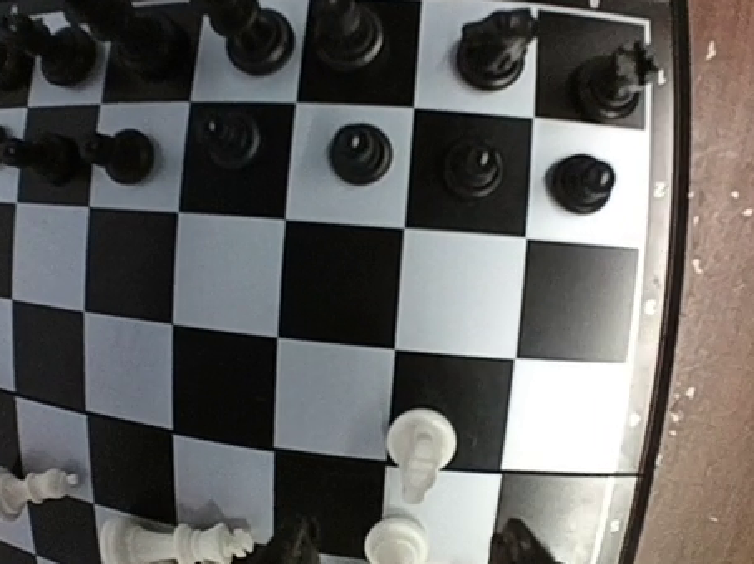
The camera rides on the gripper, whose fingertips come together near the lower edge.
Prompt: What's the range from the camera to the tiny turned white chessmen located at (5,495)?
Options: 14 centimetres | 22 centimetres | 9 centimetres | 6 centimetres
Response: 14 centimetres

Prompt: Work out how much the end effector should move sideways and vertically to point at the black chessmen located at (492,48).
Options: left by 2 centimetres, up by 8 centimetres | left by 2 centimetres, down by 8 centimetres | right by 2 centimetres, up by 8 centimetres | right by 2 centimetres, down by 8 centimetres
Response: right by 2 centimetres, up by 8 centimetres

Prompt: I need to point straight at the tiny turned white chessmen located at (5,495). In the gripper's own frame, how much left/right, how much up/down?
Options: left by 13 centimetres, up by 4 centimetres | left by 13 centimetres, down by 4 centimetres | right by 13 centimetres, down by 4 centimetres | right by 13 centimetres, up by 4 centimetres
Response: left by 13 centimetres, down by 4 centimetres

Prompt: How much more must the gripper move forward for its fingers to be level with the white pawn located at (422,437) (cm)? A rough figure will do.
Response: 5 centimetres

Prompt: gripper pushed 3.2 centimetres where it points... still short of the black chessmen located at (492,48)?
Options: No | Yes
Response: Yes

